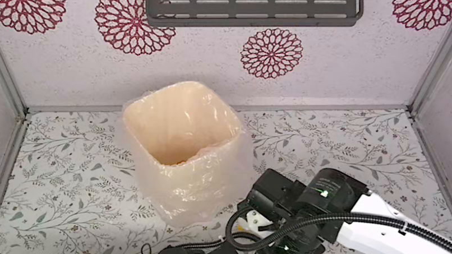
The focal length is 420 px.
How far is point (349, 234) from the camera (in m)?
0.494
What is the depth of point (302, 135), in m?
1.180
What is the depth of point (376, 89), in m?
1.250
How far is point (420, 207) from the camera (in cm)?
103.3
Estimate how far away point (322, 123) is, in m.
1.210
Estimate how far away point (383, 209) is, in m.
0.495
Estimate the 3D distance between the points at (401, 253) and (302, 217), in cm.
11.4
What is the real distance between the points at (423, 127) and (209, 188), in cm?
80.6
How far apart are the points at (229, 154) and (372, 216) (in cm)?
36.4
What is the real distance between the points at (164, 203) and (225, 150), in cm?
16.8
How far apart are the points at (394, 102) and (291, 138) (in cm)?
36.9
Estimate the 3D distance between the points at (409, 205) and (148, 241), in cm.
64.7
